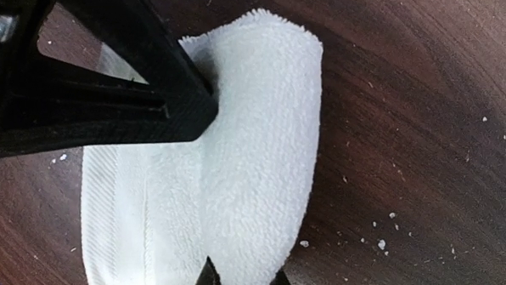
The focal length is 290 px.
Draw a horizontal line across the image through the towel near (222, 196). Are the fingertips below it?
Yes.
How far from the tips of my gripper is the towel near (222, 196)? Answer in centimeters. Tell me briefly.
Straight-line range from the fingertips to the towel near (222, 196): 3.4 cm.
